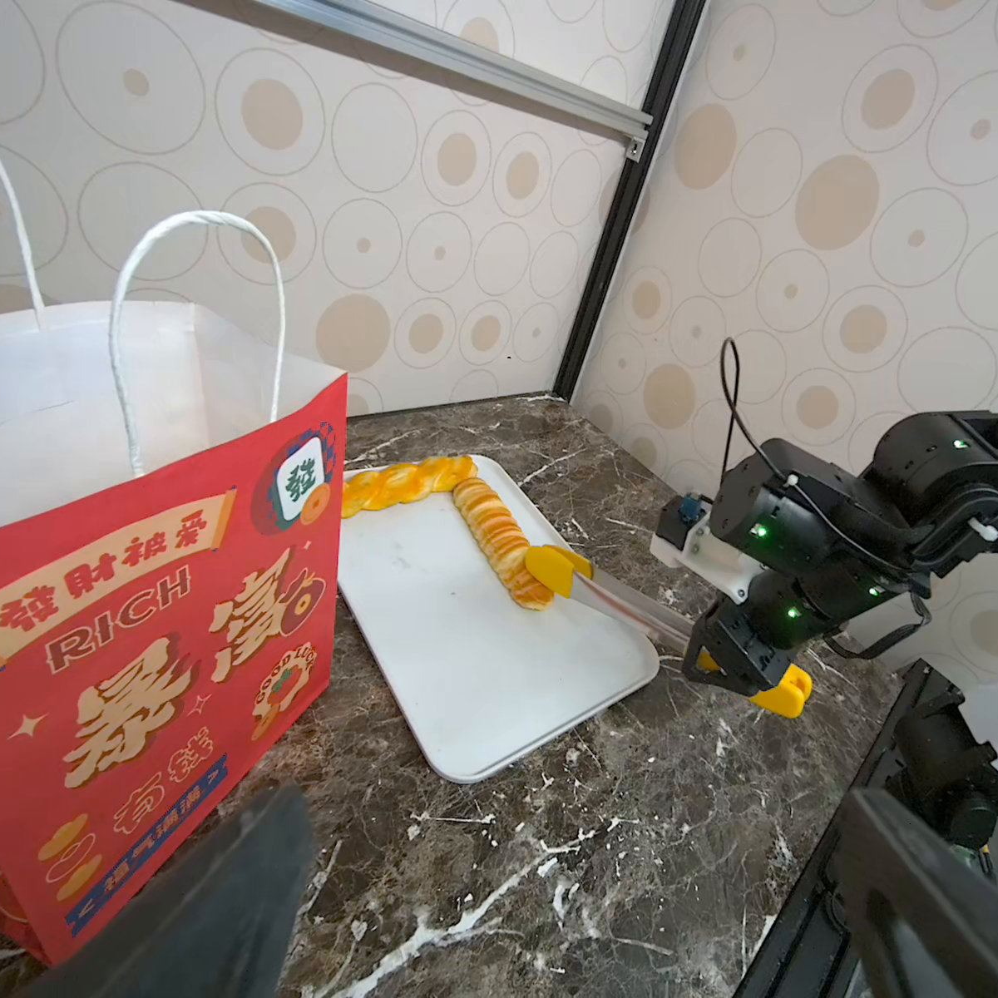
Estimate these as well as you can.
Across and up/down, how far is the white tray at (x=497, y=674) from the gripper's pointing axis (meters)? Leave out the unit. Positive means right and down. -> (-0.070, 0.288)
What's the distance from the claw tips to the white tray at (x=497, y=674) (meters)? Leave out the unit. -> 0.449
